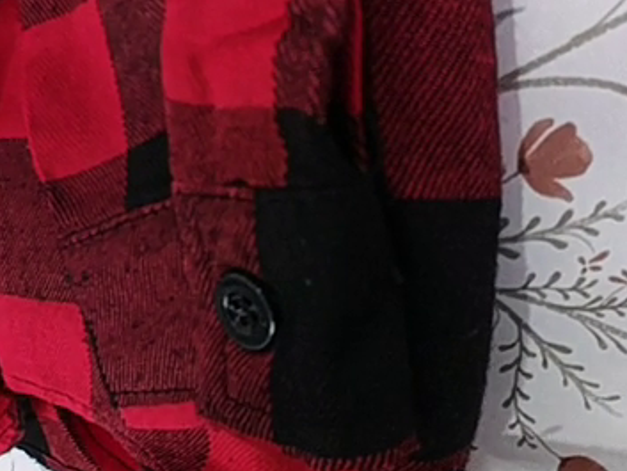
Operator: What is the depth value of pixel (560, 43), in inches?
Robot: Maybe 3.2 inches.
Operator: What is the depth value of pixel (448, 399), in inches?
Robot: Maybe 3.5 inches.
Operator: What is the depth value of pixel (519, 185), in inches?
Robot: Maybe 3.5 inches.
Operator: What is the depth value of pixel (34, 57), in inches?
Robot: Maybe 4.7 inches.
